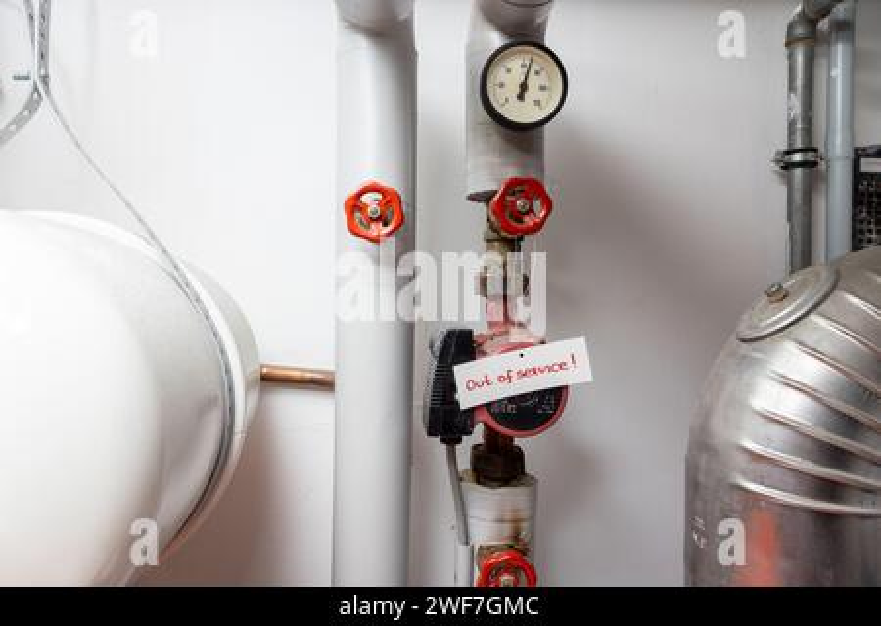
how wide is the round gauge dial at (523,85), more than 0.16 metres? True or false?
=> False.
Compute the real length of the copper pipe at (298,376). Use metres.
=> ~0.104 metres.
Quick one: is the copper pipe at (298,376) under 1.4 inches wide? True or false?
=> True.
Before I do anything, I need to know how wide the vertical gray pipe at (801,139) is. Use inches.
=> ~1.5 inches.
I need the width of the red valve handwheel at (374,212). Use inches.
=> ~2.6 inches.
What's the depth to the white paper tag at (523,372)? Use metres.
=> ~0.656 metres.
